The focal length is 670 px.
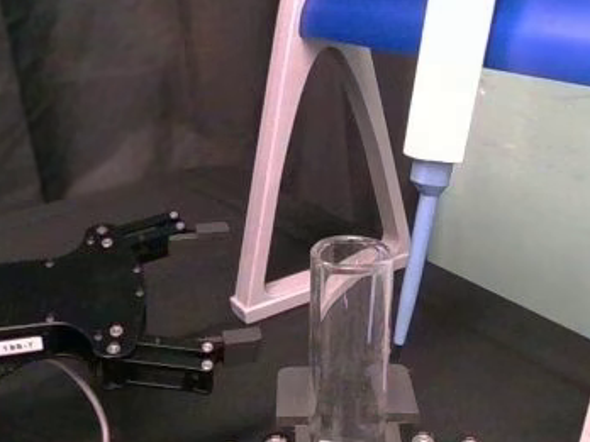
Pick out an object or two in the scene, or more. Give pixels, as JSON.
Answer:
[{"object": "test tube", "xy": [351, 351]}]

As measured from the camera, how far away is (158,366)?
0.313m

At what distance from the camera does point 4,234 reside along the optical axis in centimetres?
66.6

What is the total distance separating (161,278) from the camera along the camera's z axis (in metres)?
0.571

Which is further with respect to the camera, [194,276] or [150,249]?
[194,276]

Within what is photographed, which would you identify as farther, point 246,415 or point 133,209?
point 133,209

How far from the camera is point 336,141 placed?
896 mm

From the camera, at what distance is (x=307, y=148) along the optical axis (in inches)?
34.99

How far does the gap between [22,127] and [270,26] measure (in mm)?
307

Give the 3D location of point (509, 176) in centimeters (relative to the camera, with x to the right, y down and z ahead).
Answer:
(27.6, -5.7, 85.7)

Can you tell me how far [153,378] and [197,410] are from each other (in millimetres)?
112

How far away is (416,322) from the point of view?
499mm

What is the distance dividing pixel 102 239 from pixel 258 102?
506mm

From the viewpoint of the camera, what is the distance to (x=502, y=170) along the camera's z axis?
0.861 metres

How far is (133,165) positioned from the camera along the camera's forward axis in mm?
798

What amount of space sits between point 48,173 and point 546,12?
23.63 inches

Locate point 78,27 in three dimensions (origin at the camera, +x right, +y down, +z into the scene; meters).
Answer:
(-0.232, -0.207, 0.700)

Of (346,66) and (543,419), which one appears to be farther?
(346,66)
